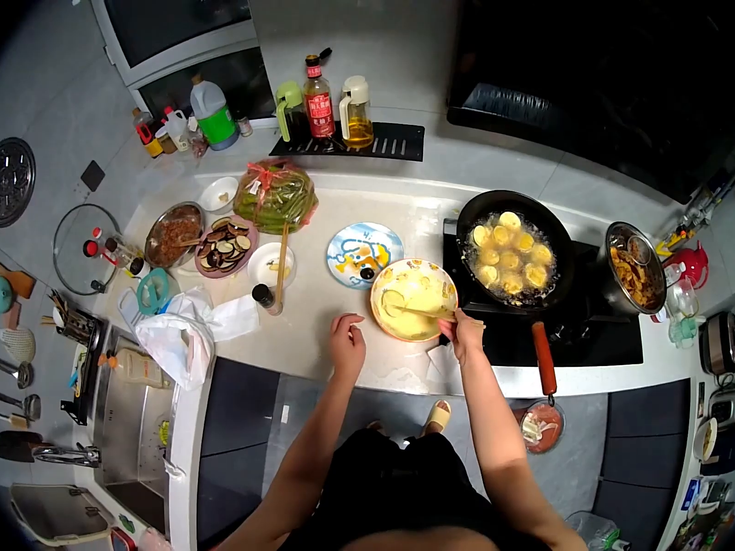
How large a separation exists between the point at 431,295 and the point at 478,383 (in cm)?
30.4

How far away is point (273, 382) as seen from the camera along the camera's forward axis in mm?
1300

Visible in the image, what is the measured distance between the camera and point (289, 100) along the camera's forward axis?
1.913ft

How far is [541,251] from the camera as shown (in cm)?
65.2

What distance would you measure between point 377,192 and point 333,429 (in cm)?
70.1

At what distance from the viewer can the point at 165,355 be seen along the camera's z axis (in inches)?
22.84

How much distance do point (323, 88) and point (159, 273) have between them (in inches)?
28.87

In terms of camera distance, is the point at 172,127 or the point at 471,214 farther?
the point at 172,127

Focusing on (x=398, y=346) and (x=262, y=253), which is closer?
(x=398, y=346)

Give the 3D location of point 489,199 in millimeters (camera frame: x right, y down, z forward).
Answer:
(311, -195, 662)

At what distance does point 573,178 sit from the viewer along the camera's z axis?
2.253 ft

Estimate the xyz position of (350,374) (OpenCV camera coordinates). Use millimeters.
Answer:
(-31, 175, 482)

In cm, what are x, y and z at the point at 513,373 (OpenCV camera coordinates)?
(37.7, 25.2, 63.0)

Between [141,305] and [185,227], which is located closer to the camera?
[141,305]

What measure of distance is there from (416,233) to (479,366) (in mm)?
471

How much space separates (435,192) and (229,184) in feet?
2.394

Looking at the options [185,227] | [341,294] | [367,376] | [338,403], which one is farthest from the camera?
[185,227]

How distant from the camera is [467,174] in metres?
0.759

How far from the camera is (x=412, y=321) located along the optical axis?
67.7 cm

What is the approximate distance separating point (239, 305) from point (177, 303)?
0.190 metres

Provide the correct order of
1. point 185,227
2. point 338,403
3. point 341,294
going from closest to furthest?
1. point 338,403
2. point 341,294
3. point 185,227

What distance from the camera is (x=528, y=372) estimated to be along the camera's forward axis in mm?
630

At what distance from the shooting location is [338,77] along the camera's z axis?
552 mm
